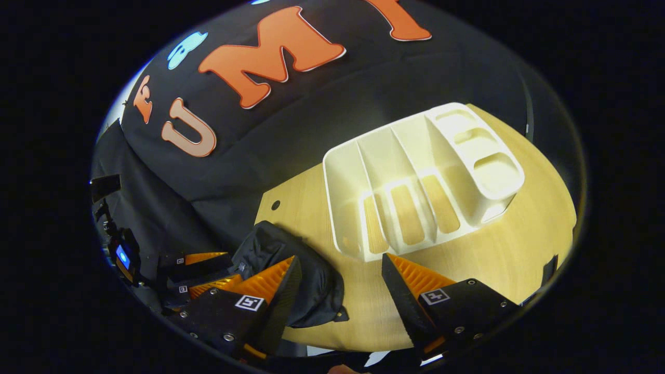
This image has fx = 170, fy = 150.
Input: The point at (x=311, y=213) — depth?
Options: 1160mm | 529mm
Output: 529mm
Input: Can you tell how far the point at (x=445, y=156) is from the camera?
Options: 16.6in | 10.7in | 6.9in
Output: 10.7in
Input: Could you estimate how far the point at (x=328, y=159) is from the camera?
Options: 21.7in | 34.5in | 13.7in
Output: 13.7in
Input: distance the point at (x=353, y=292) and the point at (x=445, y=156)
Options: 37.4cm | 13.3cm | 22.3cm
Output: 37.4cm
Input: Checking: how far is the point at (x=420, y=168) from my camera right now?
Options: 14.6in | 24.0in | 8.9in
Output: 14.6in
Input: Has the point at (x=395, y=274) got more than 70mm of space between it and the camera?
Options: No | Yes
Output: Yes
